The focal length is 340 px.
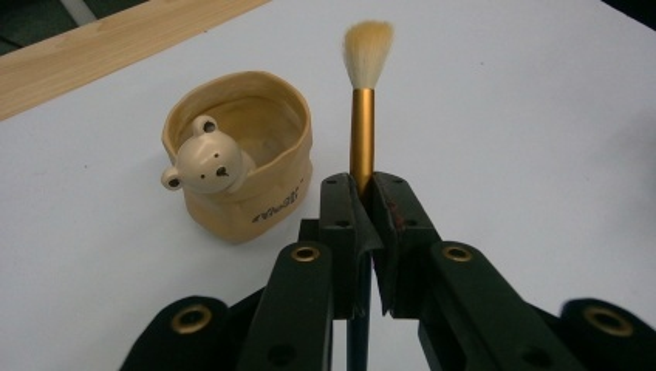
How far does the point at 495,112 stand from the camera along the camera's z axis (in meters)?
0.30

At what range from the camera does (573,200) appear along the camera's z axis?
262 mm

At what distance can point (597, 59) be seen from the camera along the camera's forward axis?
0.34 meters

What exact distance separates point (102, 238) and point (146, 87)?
132mm

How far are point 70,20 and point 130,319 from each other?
5.028ft

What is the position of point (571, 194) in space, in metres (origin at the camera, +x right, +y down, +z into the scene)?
(0.194, 0.006, 0.265)

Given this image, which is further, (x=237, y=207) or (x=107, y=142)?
(x=107, y=142)

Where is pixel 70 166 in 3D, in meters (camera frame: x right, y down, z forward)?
(-0.187, -0.014, 0.241)

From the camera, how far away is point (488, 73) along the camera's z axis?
0.32 m

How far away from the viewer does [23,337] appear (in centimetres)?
19.0

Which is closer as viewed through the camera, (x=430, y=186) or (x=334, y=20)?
(x=430, y=186)

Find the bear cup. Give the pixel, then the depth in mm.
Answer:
[240,166], 152 mm

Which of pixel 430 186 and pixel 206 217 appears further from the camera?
pixel 430 186

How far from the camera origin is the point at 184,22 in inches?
13.65

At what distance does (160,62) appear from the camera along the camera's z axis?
0.29 m

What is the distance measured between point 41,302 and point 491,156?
12.91 inches

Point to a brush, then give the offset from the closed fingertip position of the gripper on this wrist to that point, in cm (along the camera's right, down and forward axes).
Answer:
[362,146], offset (0.2, -2.1, -0.1)

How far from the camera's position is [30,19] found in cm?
124.4

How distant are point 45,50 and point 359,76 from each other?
0.35 metres
